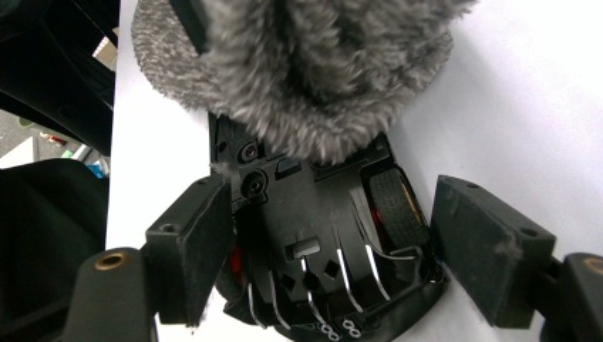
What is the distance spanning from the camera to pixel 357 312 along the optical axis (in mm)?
83

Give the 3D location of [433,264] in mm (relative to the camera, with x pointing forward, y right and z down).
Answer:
(84, 36, 25)

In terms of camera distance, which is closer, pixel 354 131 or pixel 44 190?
pixel 354 131

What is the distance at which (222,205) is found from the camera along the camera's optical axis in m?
0.08

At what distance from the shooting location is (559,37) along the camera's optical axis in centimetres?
12.2

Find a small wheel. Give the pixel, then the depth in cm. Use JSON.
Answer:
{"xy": [394, 204], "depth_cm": 8.6}

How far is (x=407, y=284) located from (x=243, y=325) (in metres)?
0.07

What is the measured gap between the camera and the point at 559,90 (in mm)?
114

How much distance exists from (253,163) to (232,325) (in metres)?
0.07

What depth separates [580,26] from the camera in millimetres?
121

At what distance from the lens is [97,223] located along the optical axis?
0.843ft

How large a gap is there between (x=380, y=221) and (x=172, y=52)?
3.89 inches

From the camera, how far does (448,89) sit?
0.13 meters

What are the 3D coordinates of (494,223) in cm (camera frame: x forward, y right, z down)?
(6.5, 4.1, 1.1)

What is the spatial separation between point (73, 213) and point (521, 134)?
32.3cm

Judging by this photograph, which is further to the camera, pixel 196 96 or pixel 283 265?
pixel 196 96

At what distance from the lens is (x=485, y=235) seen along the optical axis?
6.8cm

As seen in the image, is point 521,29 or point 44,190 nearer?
point 521,29
